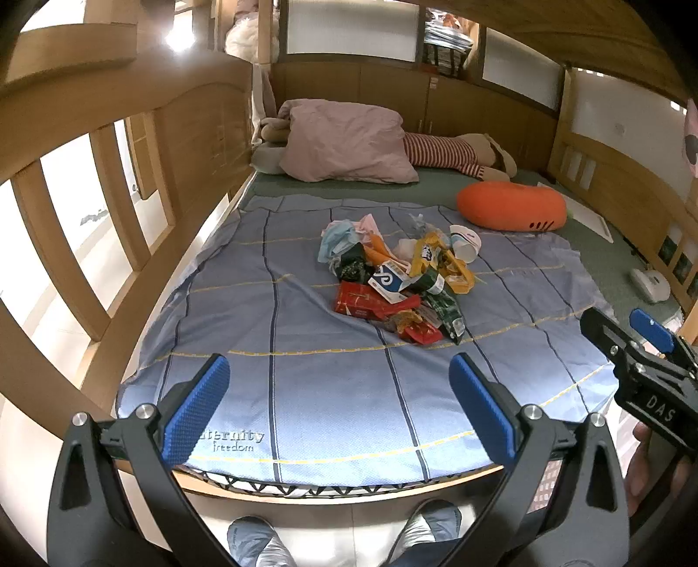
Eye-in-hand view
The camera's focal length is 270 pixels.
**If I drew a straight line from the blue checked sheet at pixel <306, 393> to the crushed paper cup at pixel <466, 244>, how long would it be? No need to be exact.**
About 44 centimeters

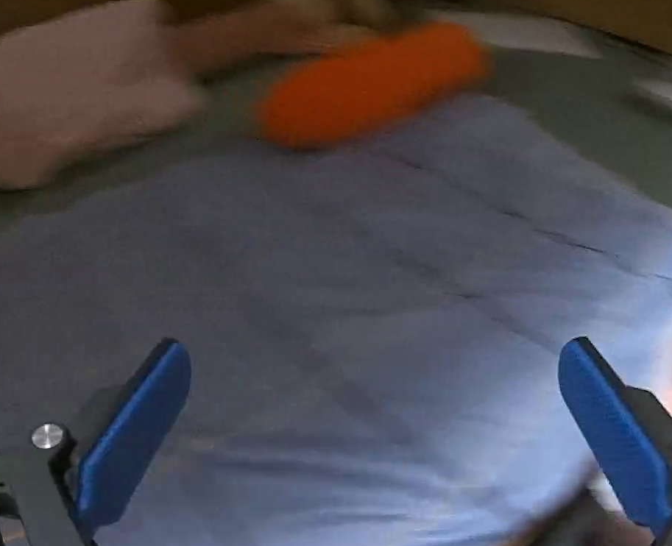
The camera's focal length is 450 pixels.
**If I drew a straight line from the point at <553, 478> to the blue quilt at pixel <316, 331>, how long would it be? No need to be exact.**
About 25 centimeters

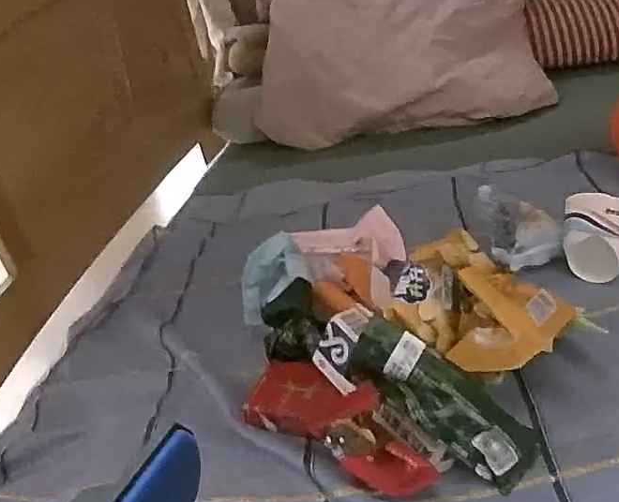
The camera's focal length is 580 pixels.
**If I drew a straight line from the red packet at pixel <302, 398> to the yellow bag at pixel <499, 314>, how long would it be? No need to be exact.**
About 16 centimeters

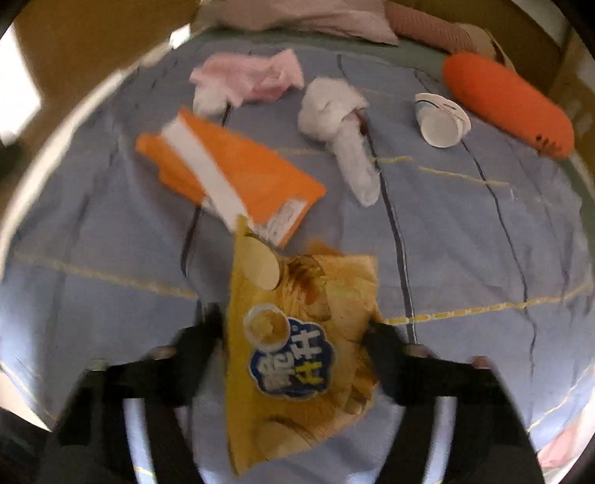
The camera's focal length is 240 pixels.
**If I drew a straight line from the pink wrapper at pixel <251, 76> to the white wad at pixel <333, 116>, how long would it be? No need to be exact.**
About 13 centimeters

